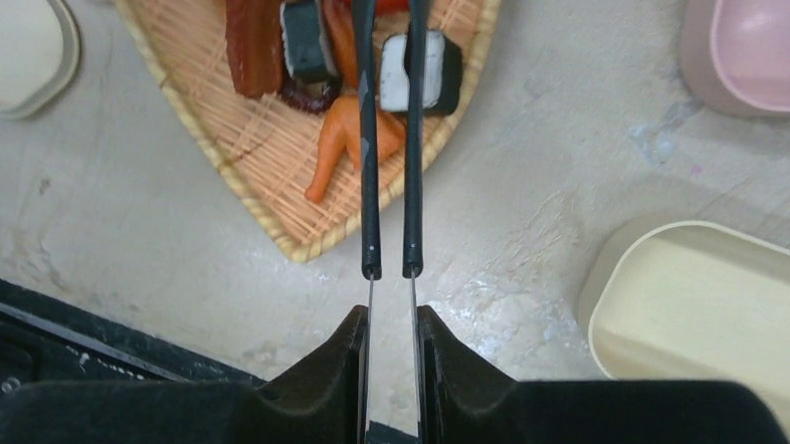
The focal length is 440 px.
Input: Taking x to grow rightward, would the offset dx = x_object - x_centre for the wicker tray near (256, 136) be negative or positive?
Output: Negative
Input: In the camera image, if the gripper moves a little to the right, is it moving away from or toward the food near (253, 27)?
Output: Away from
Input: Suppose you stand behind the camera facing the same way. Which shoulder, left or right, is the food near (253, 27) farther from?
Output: Right
